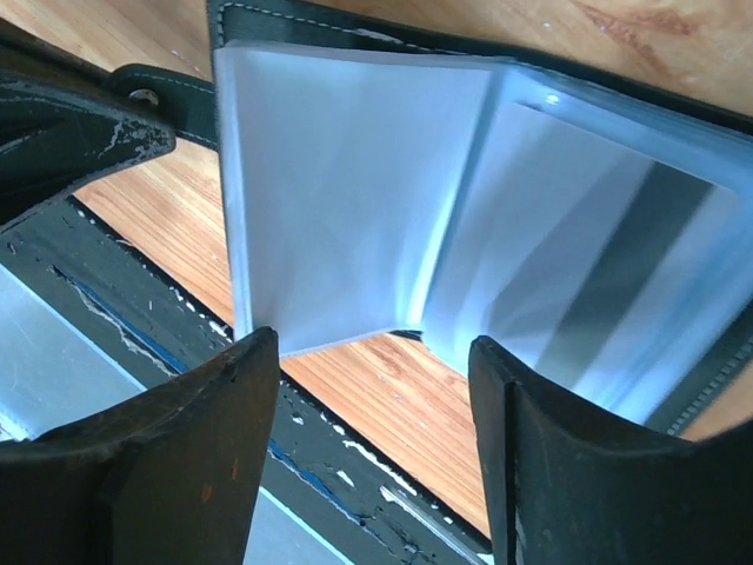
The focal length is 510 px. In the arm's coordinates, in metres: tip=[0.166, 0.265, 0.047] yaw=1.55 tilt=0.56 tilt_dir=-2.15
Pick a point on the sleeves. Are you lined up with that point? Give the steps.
Sleeves: pixel (334, 188)
Spot straight below the gripper: (401, 307)
Gap right in the image ≈ -0.009 m
Gap up in the image ≈ 0.047 m
Image right, in the arm's axes = (cos(yaw), sin(yaw)) = (cos(1.55), sin(1.55)) = (0.021, 1.000)
Image up, in the arm's axes = (-sin(yaw), cos(yaw)) = (-1.000, 0.021)
Move = gap right × image right + gap up × image up = -0.009 × (0.021, 1.000) + 0.047 × (-1.000, 0.021) = (-0.047, -0.008) m
Goal = tip + move = (0.166, 0.265) + (-0.047, -0.008) = (0.119, 0.257) m
Length of the move = √((-0.047)² + (-0.008)²) = 0.048 m
Lined up (within 0.02 m)? 0.048 ≥ 0.02, so no
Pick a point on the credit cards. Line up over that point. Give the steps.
Credit cards: pixel (617, 253)
Spot straight below the gripper: (401, 307)
Gap right in the image ≈ 0.057 m
Gap up in the image ≈ 0.031 m
Image right, in the arm's axes = (cos(yaw), sin(yaw)) = (cos(1.55), sin(1.55)) = (0.021, 1.000)
Image up, in the arm's axes = (-sin(yaw), cos(yaw)) = (-1.000, 0.021)
Move = gap right × image right + gap up × image up = 0.057 × (0.021, 1.000) + 0.031 × (-1.000, 0.021) = (-0.030, 0.058) m
Goal = tip + move = (0.166, 0.265) + (-0.030, 0.058) = (0.136, 0.323) m
Length of the move = √((-0.030)² + 0.058²) = 0.065 m
Lined up before moving (within 0.02 m)? 0.065 ≥ 0.02, so no
